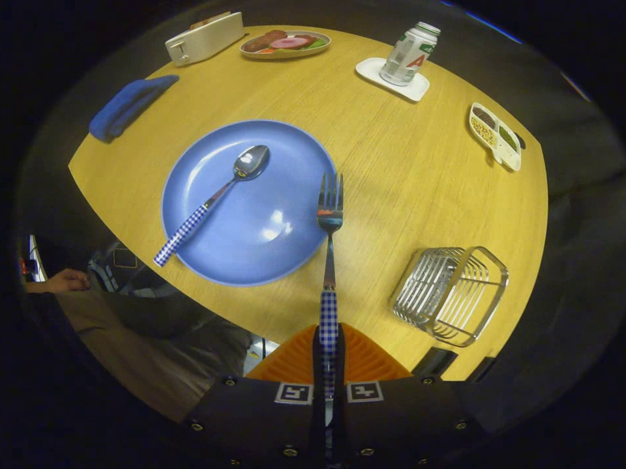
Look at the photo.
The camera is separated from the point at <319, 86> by 0.264 m.
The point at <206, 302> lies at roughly 0.221 m from the camera.
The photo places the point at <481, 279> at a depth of 0.239 m.
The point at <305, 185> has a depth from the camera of 0.233 m.
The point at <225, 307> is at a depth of 0.222 m.
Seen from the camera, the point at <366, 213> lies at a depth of 0.244 m.
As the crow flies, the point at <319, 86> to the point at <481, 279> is 0.427 m.
